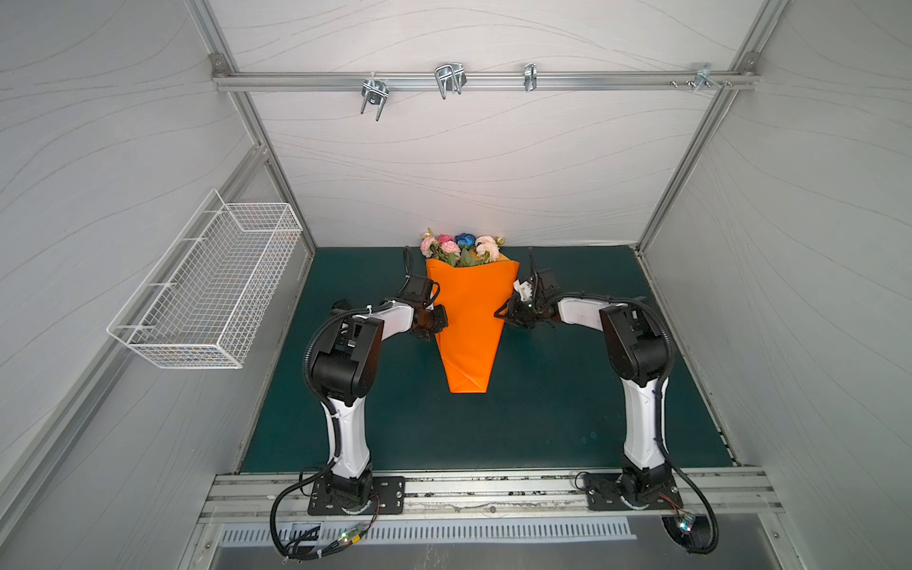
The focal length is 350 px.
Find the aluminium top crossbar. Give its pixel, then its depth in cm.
(224, 81), 79.1 cm
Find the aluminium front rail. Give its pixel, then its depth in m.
(230, 496), 0.763 m
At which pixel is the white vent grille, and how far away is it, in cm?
(351, 534), 69.4 cm
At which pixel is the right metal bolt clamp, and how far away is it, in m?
(702, 76), 0.784 m
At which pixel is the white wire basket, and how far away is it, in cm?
(206, 303), 69.6 cm
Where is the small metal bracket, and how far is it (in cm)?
(530, 78), 80.4 cm
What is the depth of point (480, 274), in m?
1.136
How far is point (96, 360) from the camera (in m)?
0.525
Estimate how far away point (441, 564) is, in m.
0.677
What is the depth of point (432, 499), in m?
0.748
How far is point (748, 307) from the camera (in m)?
0.815
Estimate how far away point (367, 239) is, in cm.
123.2
